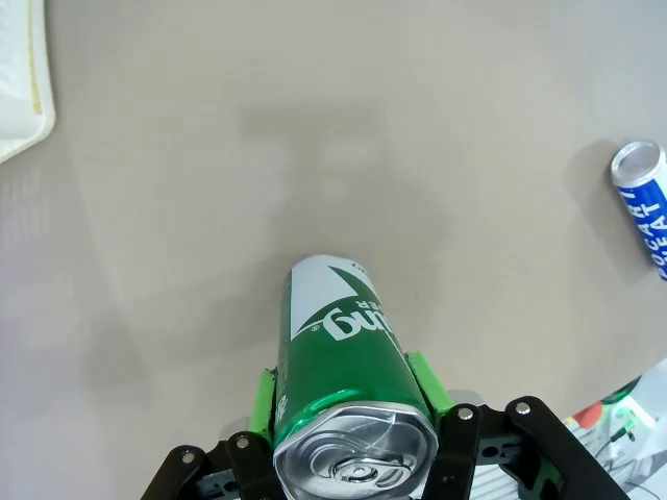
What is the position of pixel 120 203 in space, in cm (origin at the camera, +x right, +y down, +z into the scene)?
(-14.4, -4.3, 21.3)

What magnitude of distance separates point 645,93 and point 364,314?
0.297 meters

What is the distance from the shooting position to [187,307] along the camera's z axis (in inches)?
9.58

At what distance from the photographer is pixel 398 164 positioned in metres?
0.221

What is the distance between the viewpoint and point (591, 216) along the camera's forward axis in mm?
247

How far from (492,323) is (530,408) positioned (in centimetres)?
18.6

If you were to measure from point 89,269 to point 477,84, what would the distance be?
28.6cm

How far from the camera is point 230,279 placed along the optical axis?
0.241 metres

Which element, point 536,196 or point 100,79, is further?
point 536,196

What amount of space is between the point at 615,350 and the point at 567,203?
7.00 inches

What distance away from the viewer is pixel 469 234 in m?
0.244

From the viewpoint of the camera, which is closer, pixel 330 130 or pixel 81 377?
pixel 330 130

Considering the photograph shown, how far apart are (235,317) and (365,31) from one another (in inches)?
7.91

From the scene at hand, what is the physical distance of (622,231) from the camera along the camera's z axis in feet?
0.840

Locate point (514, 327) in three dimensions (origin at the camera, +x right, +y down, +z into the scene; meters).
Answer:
(0.136, 0.045, 0.275)

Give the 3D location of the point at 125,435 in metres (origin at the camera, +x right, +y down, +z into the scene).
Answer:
(-0.188, 0.144, 0.269)

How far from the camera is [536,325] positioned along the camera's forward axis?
0.277 meters

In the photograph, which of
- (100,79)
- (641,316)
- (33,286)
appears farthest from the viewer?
(641,316)

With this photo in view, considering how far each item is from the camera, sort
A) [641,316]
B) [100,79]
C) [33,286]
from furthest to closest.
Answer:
[641,316] → [33,286] → [100,79]

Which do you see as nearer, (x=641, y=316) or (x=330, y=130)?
(x=330, y=130)

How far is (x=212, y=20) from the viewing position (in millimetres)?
180

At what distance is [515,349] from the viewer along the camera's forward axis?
282mm

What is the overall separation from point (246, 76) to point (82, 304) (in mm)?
196
